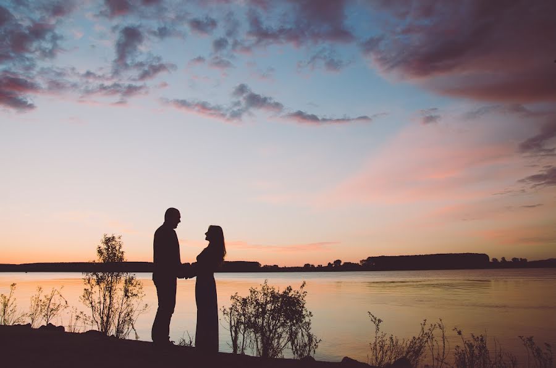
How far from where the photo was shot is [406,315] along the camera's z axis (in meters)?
39.5

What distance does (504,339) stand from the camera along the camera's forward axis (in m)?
27.7

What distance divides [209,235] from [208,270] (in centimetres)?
76

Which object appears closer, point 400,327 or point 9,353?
point 9,353

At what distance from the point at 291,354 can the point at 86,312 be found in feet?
71.0

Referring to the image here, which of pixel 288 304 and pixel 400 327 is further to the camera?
pixel 400 327

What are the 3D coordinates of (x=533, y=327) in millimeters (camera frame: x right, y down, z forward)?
(19844, 11158, 32250)

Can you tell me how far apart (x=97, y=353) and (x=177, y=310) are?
35.6 m

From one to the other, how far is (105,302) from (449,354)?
1721 centimetres

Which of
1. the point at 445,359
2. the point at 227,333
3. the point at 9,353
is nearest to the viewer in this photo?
the point at 9,353

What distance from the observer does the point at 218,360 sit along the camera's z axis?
8773 millimetres

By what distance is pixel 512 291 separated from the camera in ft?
225

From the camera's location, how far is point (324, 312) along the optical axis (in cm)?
4156

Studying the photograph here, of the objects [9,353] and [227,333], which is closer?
[9,353]

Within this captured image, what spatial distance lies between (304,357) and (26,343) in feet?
24.7

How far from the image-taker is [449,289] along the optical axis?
247 ft

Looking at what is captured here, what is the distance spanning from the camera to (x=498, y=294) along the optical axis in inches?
2415

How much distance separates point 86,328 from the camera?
24531mm

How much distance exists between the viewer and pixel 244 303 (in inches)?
576

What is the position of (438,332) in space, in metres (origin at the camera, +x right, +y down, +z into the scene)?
(11.43, 10.59, 29.59)

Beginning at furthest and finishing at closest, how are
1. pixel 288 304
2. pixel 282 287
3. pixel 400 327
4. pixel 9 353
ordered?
pixel 282 287 > pixel 400 327 > pixel 288 304 > pixel 9 353

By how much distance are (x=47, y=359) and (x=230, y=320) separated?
23.2 ft

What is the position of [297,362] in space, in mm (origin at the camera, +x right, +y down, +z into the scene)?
(492, 4523, 10500)
